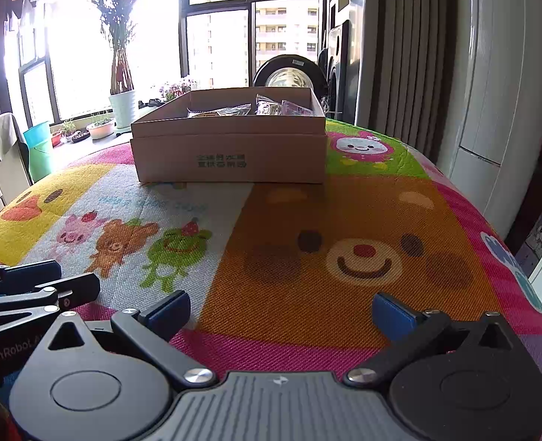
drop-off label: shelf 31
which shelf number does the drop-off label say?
the label says shelf 31.
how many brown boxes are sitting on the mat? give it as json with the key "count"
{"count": 1}
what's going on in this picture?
a black gripper is over a colourful mat with cartoon animals on it, with a brown box of packets at the far end and bright windows behind.
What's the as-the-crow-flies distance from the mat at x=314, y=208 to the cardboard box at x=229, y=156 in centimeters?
9.8 cm.
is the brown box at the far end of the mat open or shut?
open at the top
